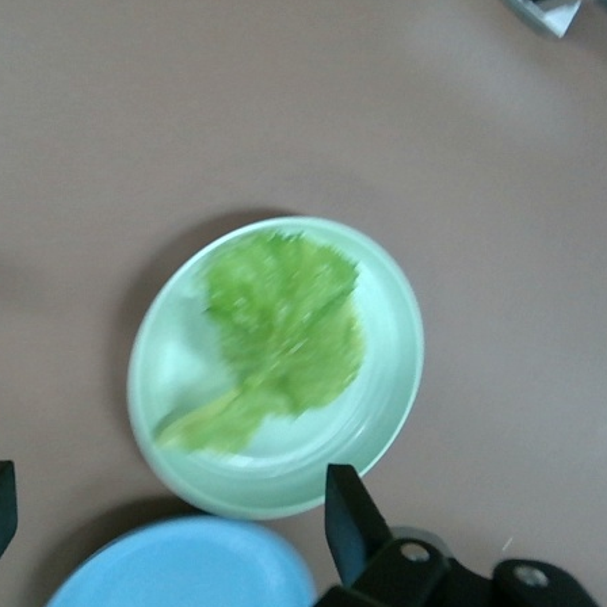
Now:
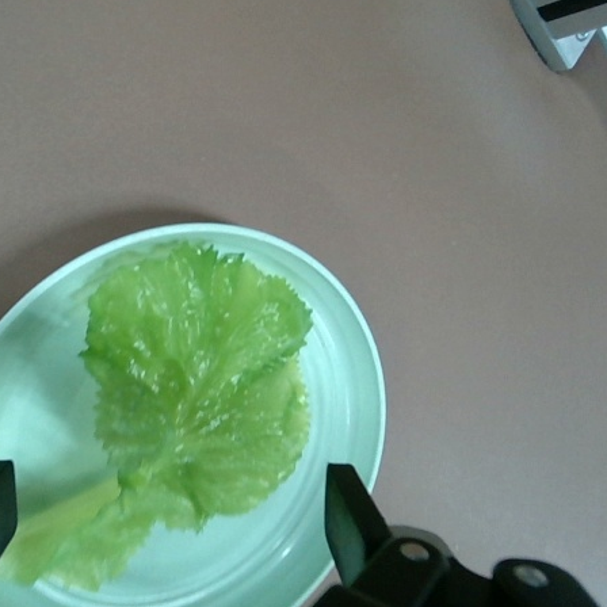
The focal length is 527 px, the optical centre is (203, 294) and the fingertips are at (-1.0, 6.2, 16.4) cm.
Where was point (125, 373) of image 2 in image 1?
[233, 320]
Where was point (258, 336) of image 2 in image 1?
[316, 287]
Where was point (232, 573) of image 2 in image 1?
[324, 446]
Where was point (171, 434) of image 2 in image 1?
[268, 356]
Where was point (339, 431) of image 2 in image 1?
[389, 346]
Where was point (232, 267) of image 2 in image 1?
[293, 244]
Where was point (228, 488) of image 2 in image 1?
[312, 389]
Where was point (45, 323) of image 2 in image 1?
[180, 296]
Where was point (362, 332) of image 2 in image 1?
[393, 278]
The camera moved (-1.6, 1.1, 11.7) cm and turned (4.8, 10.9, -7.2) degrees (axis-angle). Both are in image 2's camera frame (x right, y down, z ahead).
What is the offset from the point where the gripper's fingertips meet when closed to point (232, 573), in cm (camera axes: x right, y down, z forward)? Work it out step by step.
In image 1: (324, 446)
Lens distortion: small
Without the rotation = (324, 446) rotated by (-4.8, -10.9, 7.2) degrees = (201, 499)
Shift in y = 499 − 573 = -74 px
Pixels from centre = 499 − 294 = 205 px
Depth = (focal length × move down − pixels from centre × move ahead) ÷ shift = (527 × 1.1 − 205 × 11.7) ÷ (-74) = (579.7 − 2398.5) ÷ (-74) = -1818.8 ÷ (-74) = 24.6 cm
Right of the camera ≈ 1.4 cm
Down from the camera ≈ 13.2 cm
Offset = (right, down, depth) − fingertips = (1.4, 13.2, 24.6) − (-1.0, 6.2, 16.4) = (2.4, 7.0, 8.2) cm
Would the fingertips close on that exact spot? no
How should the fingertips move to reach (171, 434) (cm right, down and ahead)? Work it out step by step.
In image 1: (268, 356)
Lens distortion: small
Without the rotation = (268, 356) rotated by (-4.8, -10.9, 7.2) degrees = (157, 402)
Shift in y = 402 − 434 = -32 px
Pixels from centre = 402 − 294 = 108 px
Depth = (focal length × move down − pixels from centre × move ahead) ÷ shift = (527 × 1.1 − 108 × 11.7) ÷ (-32) = (579.7 − 1263.6) ÷ (-32) = -683.9 ÷ (-32) = 21.4 cm
Right of the camera = (x − centre x) × depth ÷ focal length = (171 − 203) × 21.4 ÷ 527 = -1.3 cm
Down from the camera = (y − centre y) × depth ÷ focal length = (434 − 294) × 21.4 ÷ 527 = 5.7 cm
Offset = (right, down, depth) − fingertips = (-1.3, 5.7, 21.4) − (-1.0, 6.2, 16.4) = (-0.3, -0.5, 5.0) cm
Would the fingertips close on that exact spot? no
